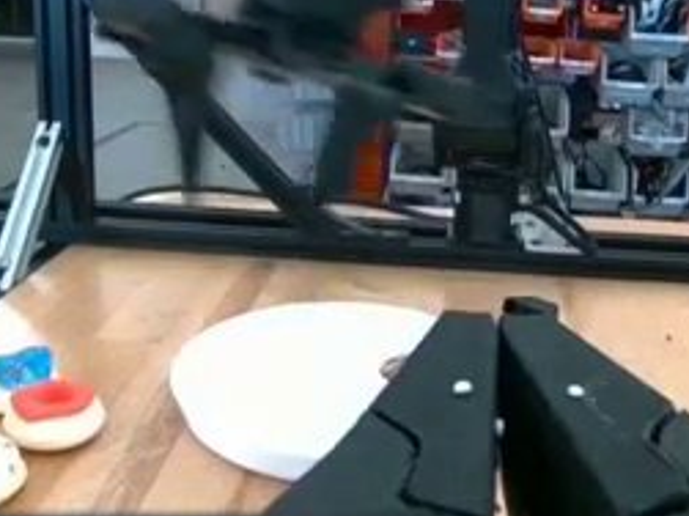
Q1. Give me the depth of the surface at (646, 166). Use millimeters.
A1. 2199 millimeters

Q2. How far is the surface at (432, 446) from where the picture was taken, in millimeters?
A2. 70 millimeters

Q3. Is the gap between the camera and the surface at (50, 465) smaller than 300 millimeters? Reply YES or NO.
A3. NO

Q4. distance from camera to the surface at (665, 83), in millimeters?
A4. 2099 millimeters

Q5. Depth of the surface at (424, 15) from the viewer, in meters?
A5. 2.137 meters

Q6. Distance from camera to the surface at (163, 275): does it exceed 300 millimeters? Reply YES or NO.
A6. YES

